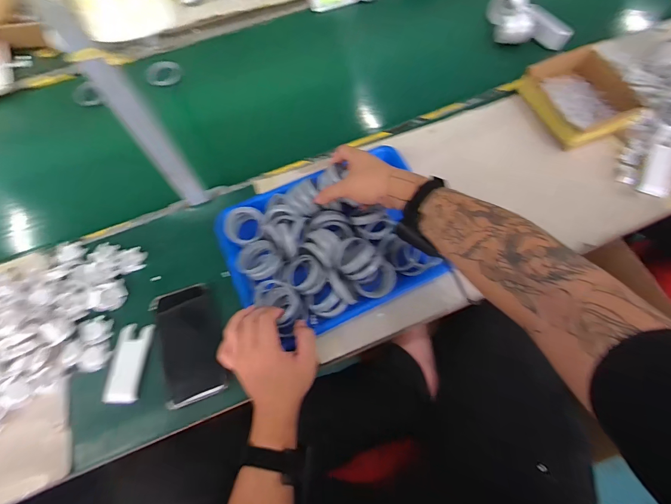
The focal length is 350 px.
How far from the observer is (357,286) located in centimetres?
53.2

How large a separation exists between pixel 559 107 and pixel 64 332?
0.927 m

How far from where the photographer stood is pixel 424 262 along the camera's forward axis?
0.561 metres

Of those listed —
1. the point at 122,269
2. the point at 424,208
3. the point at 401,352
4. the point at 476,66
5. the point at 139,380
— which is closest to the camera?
the point at 424,208

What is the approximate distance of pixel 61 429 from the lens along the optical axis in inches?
19.85

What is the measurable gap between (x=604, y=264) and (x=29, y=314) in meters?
1.175

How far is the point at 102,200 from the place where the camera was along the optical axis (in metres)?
1.295

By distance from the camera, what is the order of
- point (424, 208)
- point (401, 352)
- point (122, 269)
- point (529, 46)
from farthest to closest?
point (529, 46) → point (401, 352) → point (122, 269) → point (424, 208)

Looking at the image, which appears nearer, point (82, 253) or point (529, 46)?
point (82, 253)

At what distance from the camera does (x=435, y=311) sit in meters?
0.539

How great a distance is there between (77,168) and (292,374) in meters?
1.196

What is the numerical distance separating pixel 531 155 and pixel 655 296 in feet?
1.356

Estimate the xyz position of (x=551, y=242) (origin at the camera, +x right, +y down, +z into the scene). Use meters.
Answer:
(0.210, -0.010, 0.343)

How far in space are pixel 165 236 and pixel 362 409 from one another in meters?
0.473

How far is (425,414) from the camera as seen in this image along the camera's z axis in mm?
637

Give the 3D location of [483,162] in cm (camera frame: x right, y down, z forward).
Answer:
(31.4, -19.0, 74.5)

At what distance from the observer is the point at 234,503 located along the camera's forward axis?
0.417 m

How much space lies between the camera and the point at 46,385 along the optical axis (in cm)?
51.5

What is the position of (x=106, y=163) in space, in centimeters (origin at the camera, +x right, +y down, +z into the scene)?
(-80.1, -31.1, 122.8)

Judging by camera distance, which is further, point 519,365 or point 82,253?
point 519,365

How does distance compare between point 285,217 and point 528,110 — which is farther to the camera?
point 528,110

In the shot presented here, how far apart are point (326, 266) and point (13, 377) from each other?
469mm

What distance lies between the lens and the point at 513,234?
353 mm
